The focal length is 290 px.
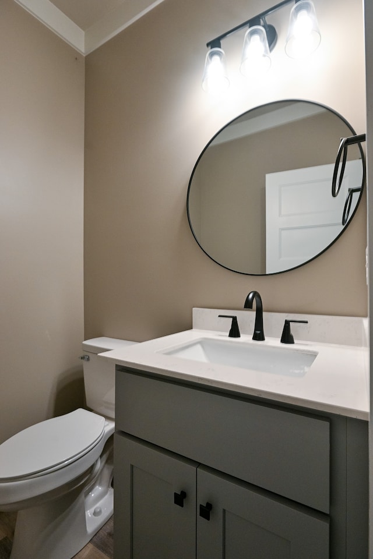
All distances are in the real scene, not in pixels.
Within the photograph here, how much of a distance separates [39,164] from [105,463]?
1600 mm

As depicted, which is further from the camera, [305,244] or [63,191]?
[63,191]

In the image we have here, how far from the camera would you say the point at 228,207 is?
4.17 ft

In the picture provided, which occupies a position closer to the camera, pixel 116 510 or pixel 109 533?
pixel 116 510

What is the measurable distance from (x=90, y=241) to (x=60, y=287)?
0.34m

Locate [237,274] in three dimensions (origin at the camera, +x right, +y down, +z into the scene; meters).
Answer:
(0.22, -0.02, 1.24)

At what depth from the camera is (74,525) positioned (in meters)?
1.15

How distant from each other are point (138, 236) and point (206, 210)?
0.44 metres

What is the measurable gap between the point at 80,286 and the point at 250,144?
128 cm

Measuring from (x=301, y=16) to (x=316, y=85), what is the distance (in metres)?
0.23

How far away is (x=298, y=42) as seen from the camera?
41.0 inches

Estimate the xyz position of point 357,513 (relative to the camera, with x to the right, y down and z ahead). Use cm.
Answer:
(32, 44, 54)

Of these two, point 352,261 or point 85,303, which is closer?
point 352,261

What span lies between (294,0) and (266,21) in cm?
11

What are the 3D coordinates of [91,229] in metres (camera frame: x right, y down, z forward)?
(-0.59, -0.32, 1.81)

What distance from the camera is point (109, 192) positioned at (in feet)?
5.63

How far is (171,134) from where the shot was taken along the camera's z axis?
145 cm

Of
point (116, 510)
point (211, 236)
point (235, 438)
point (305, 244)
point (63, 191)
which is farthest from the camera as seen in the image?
point (63, 191)

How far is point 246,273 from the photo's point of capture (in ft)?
3.96

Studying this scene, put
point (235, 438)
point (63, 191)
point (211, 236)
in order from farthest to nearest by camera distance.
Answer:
point (63, 191) > point (211, 236) > point (235, 438)

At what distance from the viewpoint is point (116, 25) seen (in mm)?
1690

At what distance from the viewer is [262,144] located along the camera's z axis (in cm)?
118

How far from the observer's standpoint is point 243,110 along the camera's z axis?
123 cm
